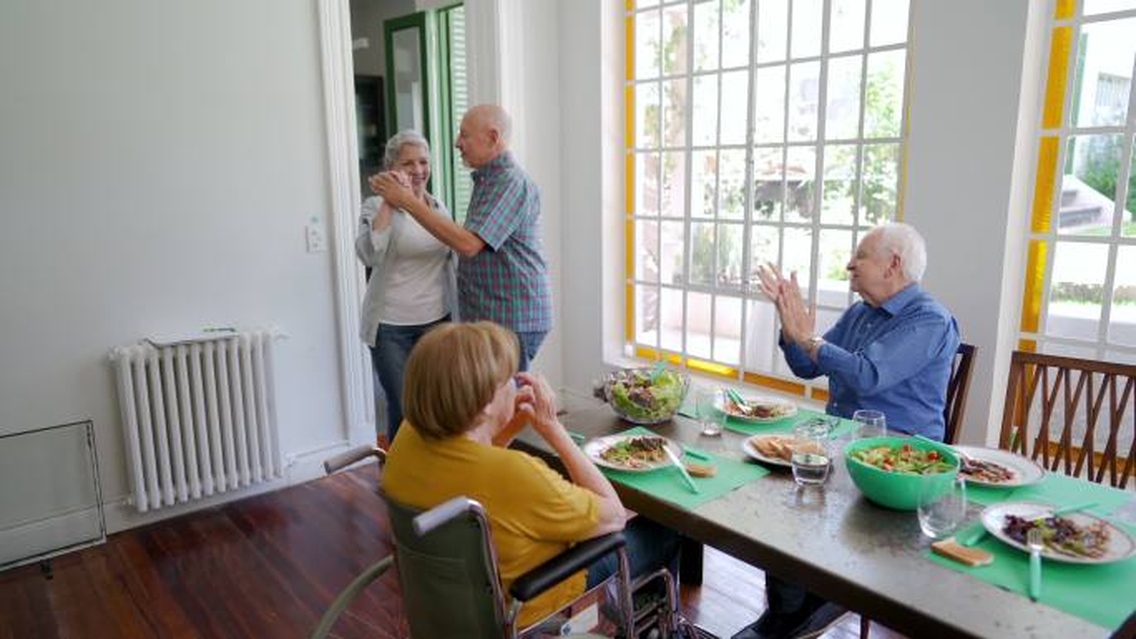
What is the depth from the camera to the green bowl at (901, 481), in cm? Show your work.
Edge pixels: (845, 464), (959, 464)
True span across the line of sight ≈ 21.0 cm
Span in pixels = 959 - 845 = 114 px
Focal length ≈ 740 px
Distance from the camera = focal length * true span / span in pixels = 740 * 21.0 / 114 = 136.3 cm
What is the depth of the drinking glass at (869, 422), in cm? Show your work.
Edge pixels: (853, 424), (886, 424)
True span across the line of sight ≈ 7.1 cm
Span in pixels = 886 - 853 = 33 px
Distance from the camera = focal length * true span / span in pixels = 740 * 7.1 / 33 = 159.2 cm
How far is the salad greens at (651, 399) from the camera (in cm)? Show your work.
Edge pixels: (603, 388), (688, 388)
True span across the line of sight ≈ 21.9 cm
Span in pixels = 688 - 603 = 85 px
Distance from the camera = focal length * true span / span in pixels = 740 * 21.9 / 85 = 190.7 cm
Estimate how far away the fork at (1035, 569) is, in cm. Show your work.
Edge pixels: (1035, 528), (1037, 601)
True span across the line of sight ≈ 11.3 cm
Span in pixels = sqrt((1037 - 1035)^2 + (601 - 528)^2) = 73 px
Distance from the camera = focal length * true span / span in pixels = 740 * 11.3 / 73 = 114.5 cm
